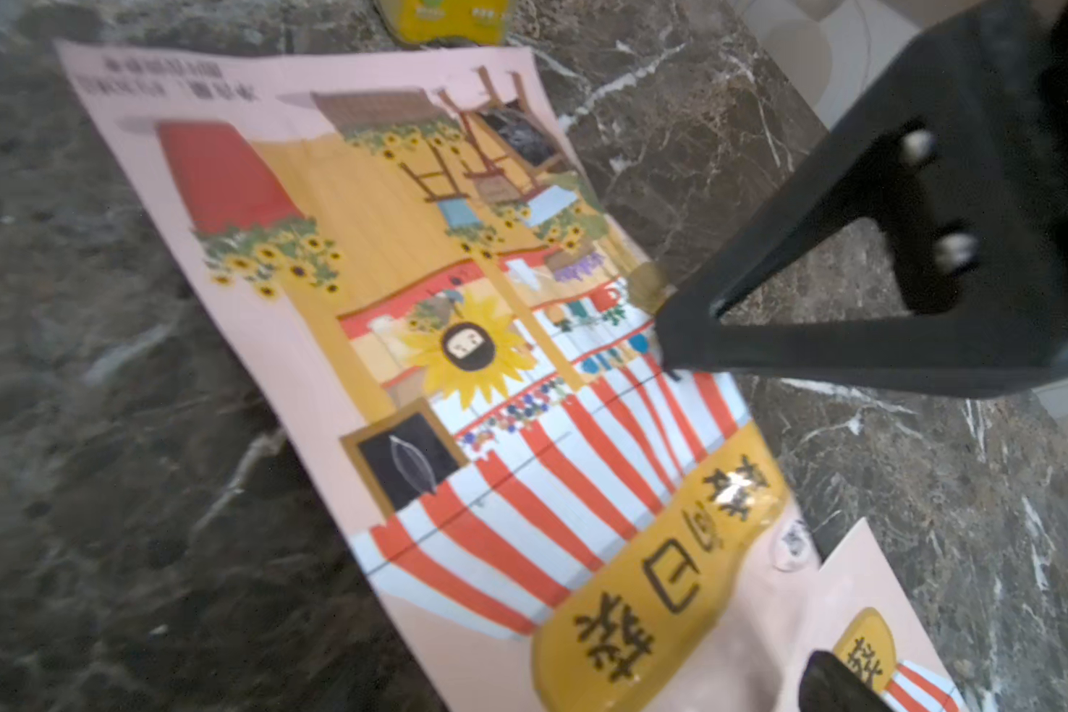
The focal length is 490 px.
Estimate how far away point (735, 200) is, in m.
0.222
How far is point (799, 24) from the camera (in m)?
0.336
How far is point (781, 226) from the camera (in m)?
0.111
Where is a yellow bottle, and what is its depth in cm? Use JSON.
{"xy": [435, 6], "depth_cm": 15.4}
